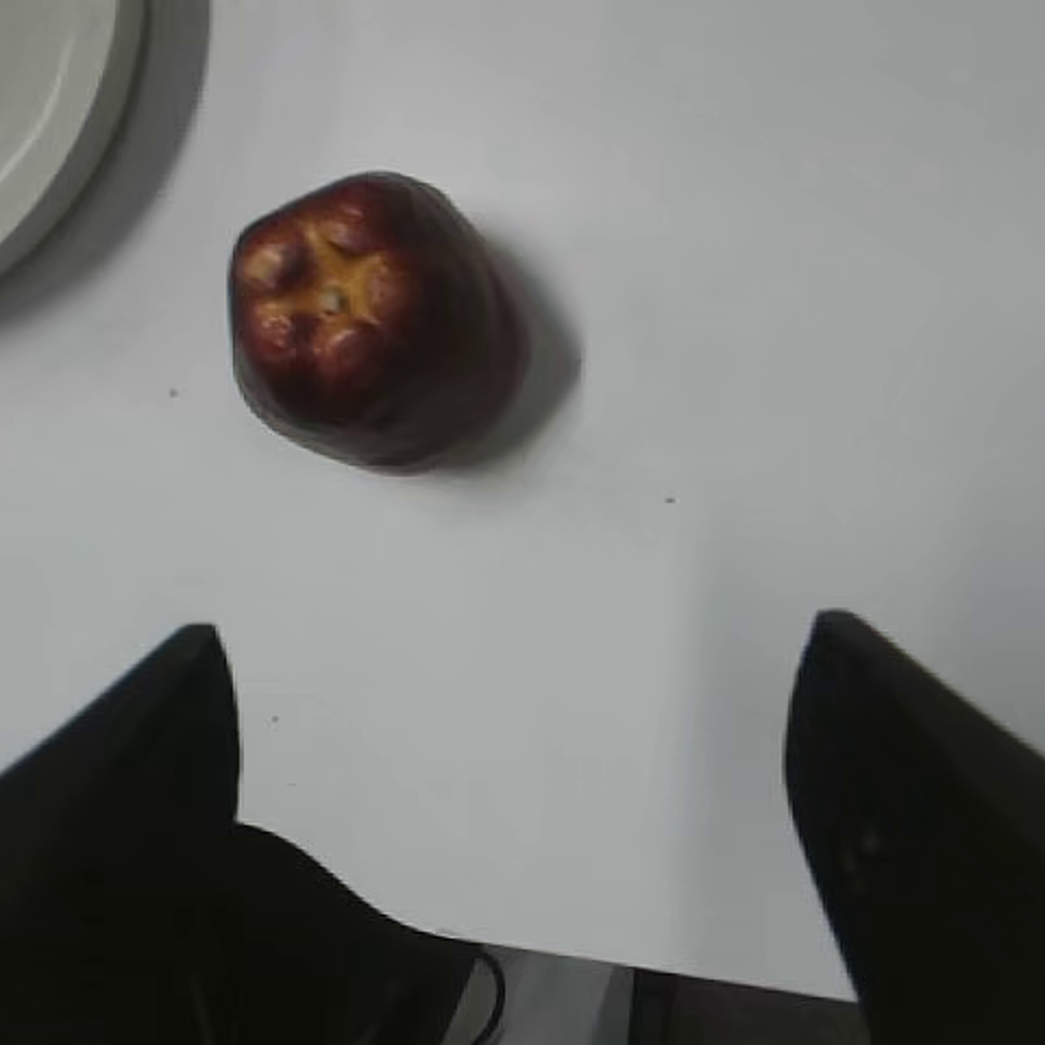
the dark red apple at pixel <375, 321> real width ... 68 millimetres.
